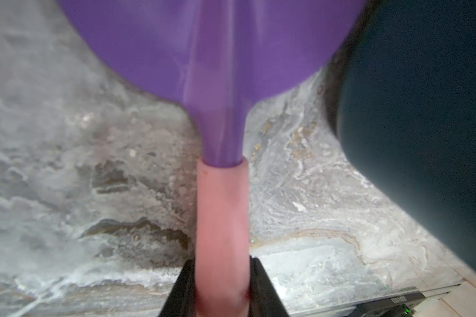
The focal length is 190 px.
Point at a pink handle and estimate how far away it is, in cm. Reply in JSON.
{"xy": [221, 250], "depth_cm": 6.6}
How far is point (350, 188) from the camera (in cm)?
10.4
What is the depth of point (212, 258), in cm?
6.7
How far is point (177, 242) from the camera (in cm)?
8.6
